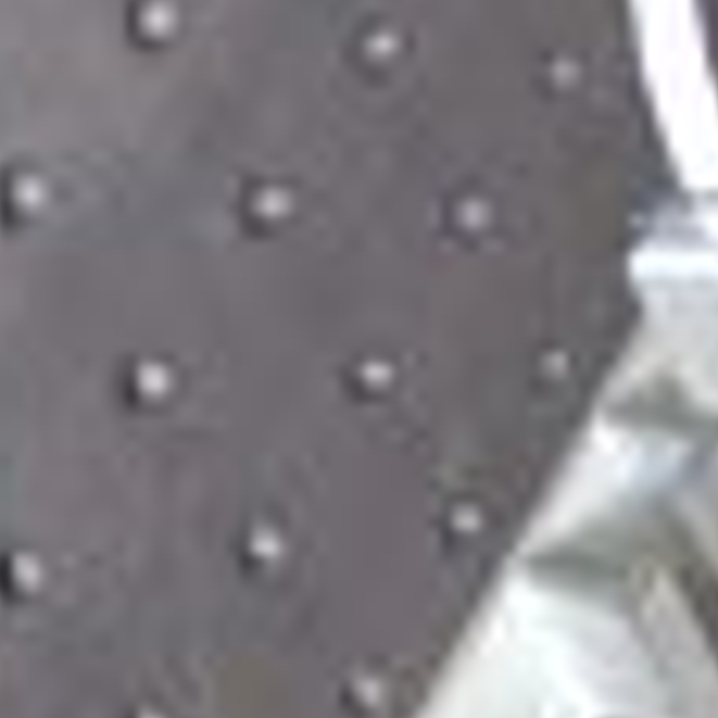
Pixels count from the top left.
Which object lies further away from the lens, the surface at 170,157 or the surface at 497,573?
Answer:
The surface at 497,573.
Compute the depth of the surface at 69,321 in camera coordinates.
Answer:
About 158 mm.
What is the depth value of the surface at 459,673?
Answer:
About 192 mm.
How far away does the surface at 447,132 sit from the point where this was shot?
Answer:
About 189 mm.
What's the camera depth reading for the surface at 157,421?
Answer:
About 165 mm.
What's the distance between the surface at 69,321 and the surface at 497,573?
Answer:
About 74 mm.
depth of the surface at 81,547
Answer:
About 161 mm.
